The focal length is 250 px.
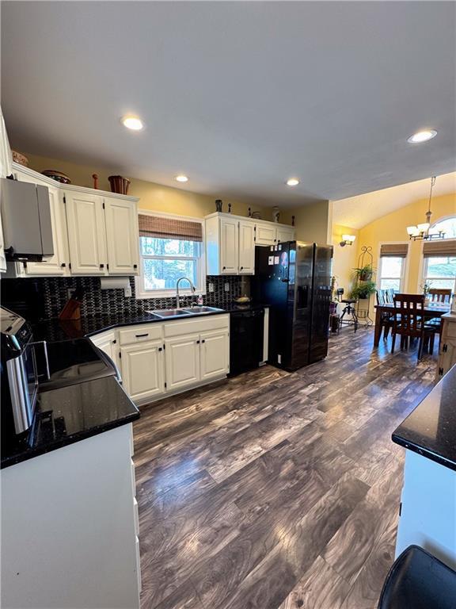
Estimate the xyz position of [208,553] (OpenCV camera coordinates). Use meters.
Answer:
(-0.10, 1.26, 1.27)

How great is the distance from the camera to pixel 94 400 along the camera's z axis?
1002mm

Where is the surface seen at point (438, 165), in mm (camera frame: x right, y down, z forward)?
(2203, -1456, 2625)

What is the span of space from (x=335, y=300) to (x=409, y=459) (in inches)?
235

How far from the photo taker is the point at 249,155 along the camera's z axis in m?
2.42

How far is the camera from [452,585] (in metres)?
0.61

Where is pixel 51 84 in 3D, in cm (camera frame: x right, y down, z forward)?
(-105, -130, 149)

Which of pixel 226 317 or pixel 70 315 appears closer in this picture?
pixel 70 315

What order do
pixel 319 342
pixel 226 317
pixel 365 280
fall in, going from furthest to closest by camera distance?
1. pixel 365 280
2. pixel 319 342
3. pixel 226 317

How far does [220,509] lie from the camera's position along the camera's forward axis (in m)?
1.50

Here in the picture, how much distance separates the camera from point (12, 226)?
1.45 m

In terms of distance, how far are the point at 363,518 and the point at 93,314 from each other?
9.34 feet

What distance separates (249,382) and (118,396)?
233 centimetres

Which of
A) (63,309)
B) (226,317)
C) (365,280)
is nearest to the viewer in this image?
(63,309)

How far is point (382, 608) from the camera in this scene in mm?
595

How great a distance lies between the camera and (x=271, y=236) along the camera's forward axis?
13.0 feet

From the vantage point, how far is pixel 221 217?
334 centimetres

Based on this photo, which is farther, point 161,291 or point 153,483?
point 161,291

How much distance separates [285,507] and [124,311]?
8.02ft

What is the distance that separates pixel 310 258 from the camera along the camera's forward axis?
3.48 meters

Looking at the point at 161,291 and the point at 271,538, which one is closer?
the point at 271,538

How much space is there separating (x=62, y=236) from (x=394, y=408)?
3644 mm

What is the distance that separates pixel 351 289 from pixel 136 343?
6.29m
